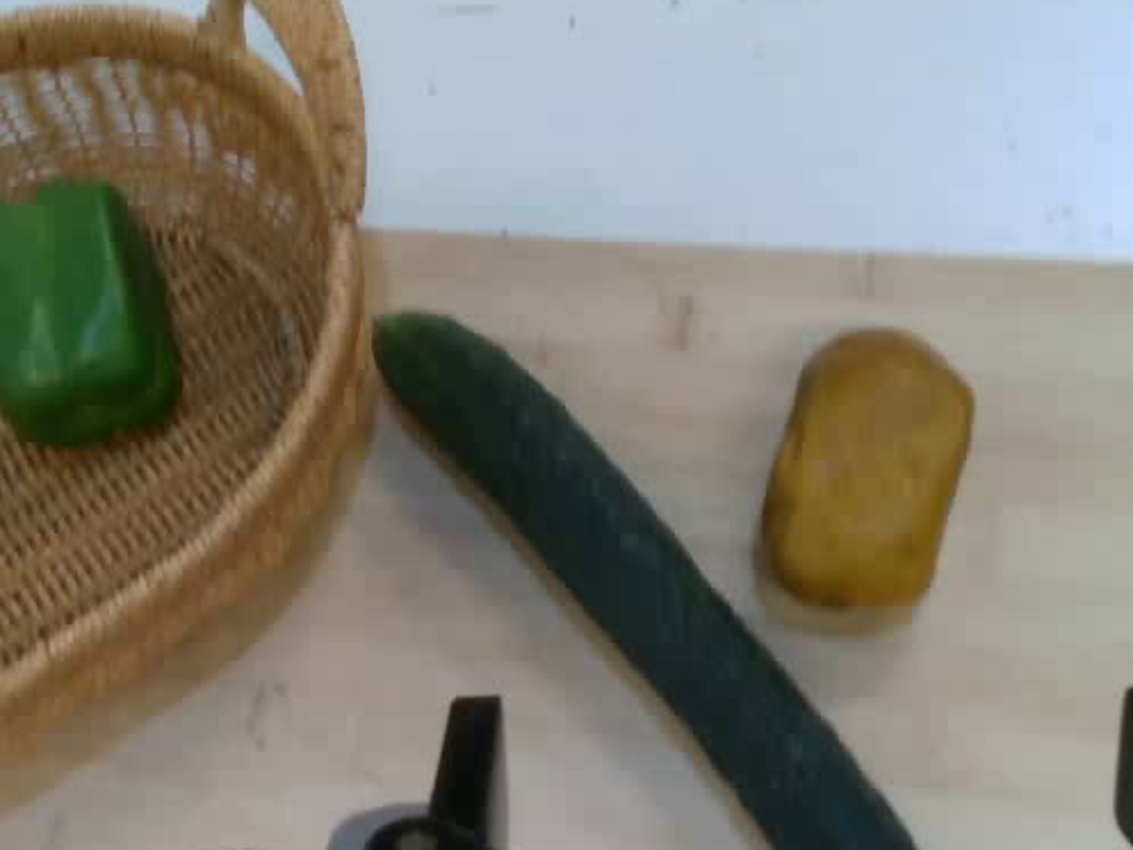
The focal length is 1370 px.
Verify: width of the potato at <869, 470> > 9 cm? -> no
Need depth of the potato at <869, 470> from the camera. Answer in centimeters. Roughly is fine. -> about 41 cm
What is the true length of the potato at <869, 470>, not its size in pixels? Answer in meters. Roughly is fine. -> about 0.09 m
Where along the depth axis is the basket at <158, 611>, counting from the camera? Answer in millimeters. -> about 429 mm
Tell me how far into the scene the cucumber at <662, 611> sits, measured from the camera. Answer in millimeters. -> about 420 mm
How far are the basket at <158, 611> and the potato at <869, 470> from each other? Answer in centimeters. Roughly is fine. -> about 22 cm
